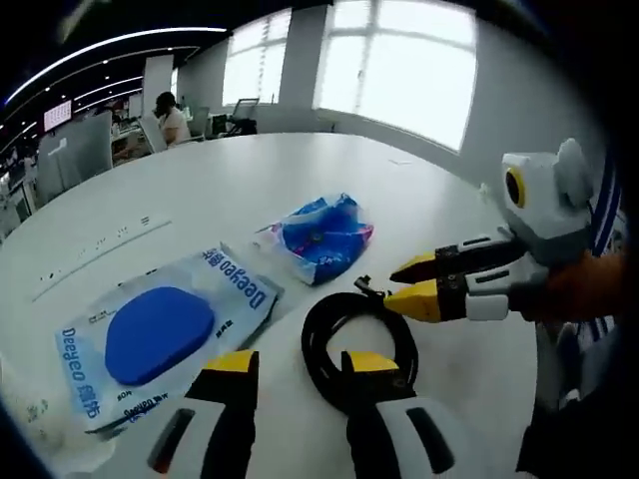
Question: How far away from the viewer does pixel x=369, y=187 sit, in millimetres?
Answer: 432 mm

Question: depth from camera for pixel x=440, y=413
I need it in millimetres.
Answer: 48 mm

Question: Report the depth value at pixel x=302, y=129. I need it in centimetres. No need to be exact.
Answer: 260 cm

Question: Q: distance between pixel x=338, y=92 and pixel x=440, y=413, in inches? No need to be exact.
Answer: 112 in

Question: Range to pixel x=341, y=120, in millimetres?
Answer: 2166 mm

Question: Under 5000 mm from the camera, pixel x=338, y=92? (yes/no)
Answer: yes

